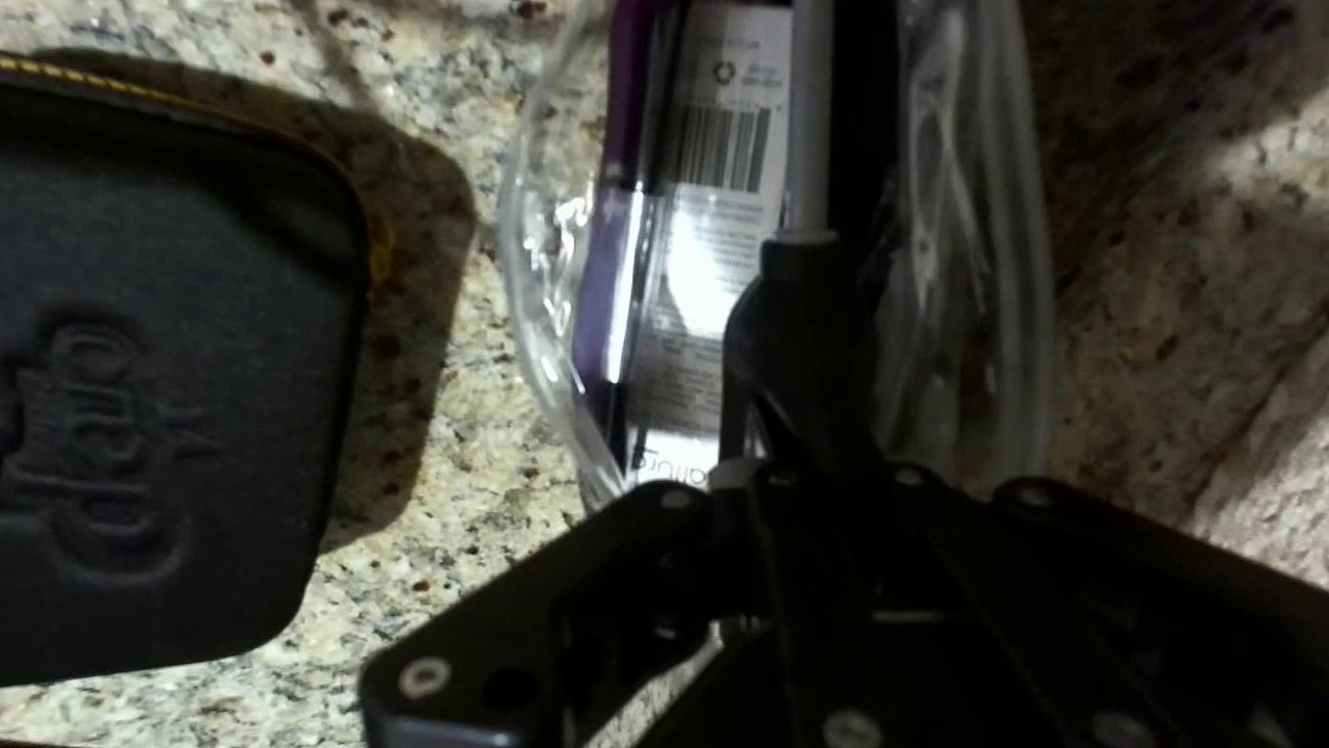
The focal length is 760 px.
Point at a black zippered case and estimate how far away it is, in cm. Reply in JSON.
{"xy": [178, 395], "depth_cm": 16.3}
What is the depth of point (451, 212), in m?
0.226
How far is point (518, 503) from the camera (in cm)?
27.7
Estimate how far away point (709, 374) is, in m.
0.176
